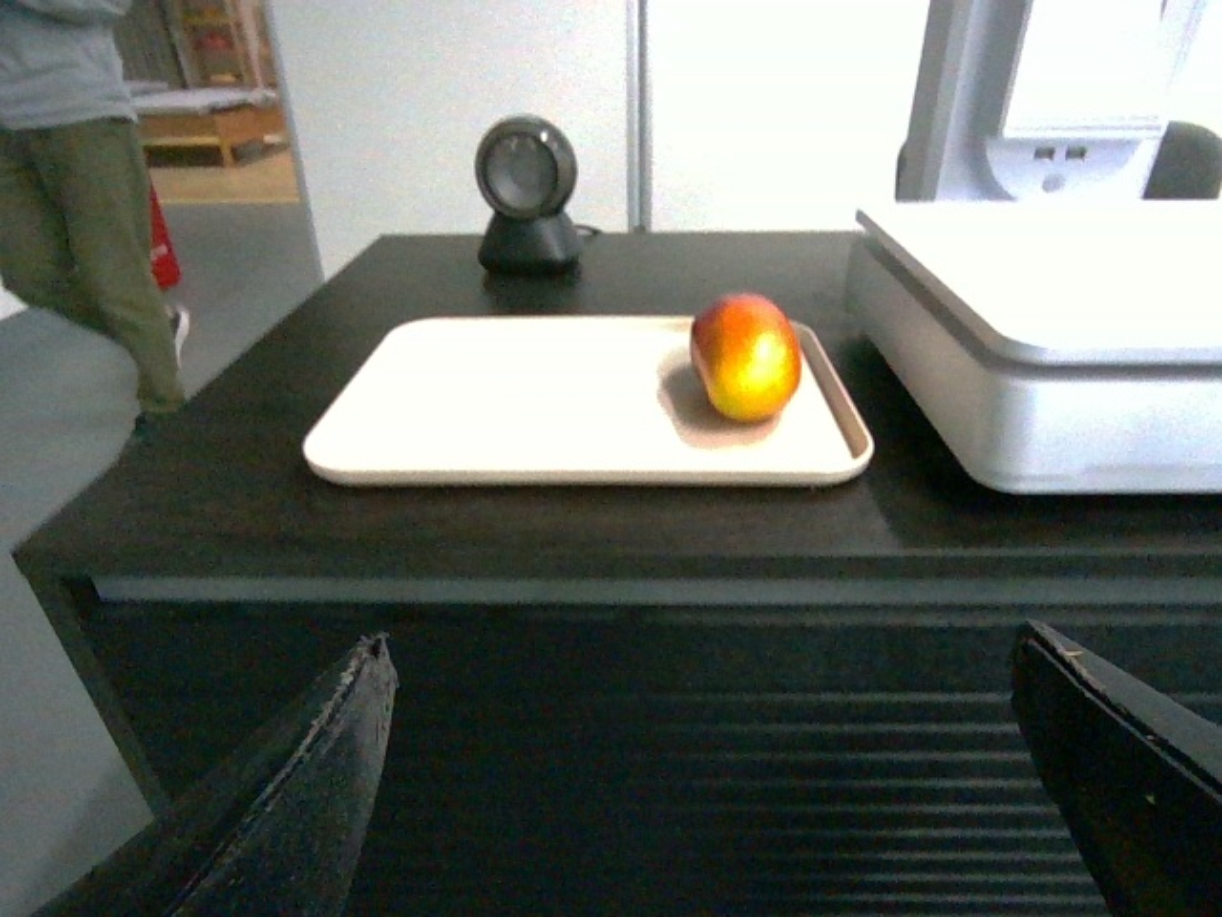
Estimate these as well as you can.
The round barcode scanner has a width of 0.078 metres.
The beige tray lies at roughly 0.464 metres from the camera.
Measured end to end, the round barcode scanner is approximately 0.137 metres.
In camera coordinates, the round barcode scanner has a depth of 0.680 metres.
